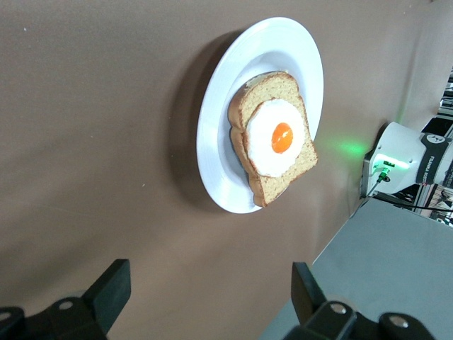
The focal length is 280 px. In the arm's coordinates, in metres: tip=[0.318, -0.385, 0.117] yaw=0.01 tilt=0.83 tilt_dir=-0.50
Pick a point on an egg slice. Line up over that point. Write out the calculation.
Egg slice: pixel (276, 131)
Going straight down, the gripper lands at: (120, 198)
Error right in the image ≈ 0.167 m
Error up in the image ≈ 0.034 m
Image right, in the arm's axes = (cos(yaw), sin(yaw)) = (cos(0.01), sin(0.01)) = (1.000, 0.010)
Image up, in the arm's axes = (-sin(yaw), cos(yaw)) = (-0.010, 1.000)
Move = error right * image right + error up * image up = 0.167 * (1.000, 0.010) + 0.034 * (-0.010, 1.000) = (0.167, 0.036) m
Target = tip + move = (0.318, -0.385) + (0.167, 0.036) = (0.485, -0.349) m
Distance to move = sqrt(0.167^2 + 0.036^2) = 0.171 m
Lined up to begin with (within 0.02 m)? 0.171 >= 0.02, so no
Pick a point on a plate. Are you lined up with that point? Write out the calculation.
Plate: pixel (277, 44)
Going straight down, the gripper lands at: (120, 198)
Error right in the image ≈ 0.174 m
Error up in the image ≈ 0.123 m
Image right, in the arm's axes = (cos(yaw), sin(yaw)) = (cos(0.01), sin(0.01)) = (1.000, 0.010)
Image up, in the arm's axes = (-sin(yaw), cos(yaw)) = (-0.010, 1.000)
Move = error right * image right + error up * image up = 0.174 * (1.000, 0.010) + 0.123 * (-0.010, 1.000) = (0.173, 0.125) m
Target = tip + move = (0.318, -0.385) + (0.173, 0.125) = (0.491, -0.260) m
Distance to move = sqrt(0.173^2 + 0.125^2) = 0.213 m
Lined up (within 0.02 m)? 0.213 >= 0.02, so no
